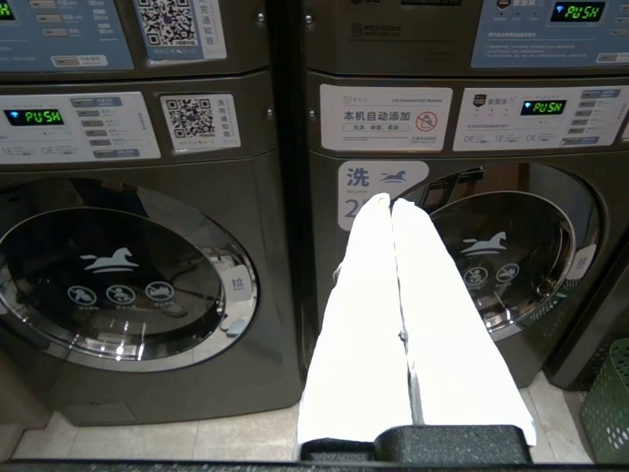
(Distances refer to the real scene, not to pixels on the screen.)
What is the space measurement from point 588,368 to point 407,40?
1.138 metres

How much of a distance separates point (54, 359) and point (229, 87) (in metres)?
0.826

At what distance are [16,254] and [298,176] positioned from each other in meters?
0.543

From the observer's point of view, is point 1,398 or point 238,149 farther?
point 1,398

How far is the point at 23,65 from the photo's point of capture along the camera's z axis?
0.586 metres

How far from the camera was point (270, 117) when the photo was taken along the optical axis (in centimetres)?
68.6

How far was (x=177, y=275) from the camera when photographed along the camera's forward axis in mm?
890

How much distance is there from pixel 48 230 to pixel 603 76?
0.953m

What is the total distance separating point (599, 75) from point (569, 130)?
91 mm

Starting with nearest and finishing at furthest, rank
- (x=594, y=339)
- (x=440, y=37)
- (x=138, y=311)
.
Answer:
1. (x=440, y=37)
2. (x=138, y=311)
3. (x=594, y=339)

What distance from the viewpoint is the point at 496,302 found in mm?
987

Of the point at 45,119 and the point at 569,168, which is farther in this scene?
the point at 569,168

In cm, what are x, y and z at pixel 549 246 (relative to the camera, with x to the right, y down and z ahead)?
(50.4, 2.2, 87.4)

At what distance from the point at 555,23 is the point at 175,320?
35.60 inches

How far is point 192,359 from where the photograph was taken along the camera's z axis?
1.066 m

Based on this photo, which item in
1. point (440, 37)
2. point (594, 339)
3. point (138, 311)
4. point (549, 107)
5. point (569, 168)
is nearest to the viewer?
point (440, 37)

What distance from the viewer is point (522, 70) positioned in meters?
0.595

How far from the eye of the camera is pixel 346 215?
77.6 centimetres

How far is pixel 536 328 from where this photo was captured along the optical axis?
1.064m

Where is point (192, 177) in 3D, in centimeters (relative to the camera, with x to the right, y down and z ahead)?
(-19.8, -9.5, 72.5)

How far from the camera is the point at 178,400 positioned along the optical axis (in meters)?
1.208

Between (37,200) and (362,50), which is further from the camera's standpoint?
(37,200)

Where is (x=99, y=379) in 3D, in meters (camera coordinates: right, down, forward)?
(-0.540, 0.362, 1.121)
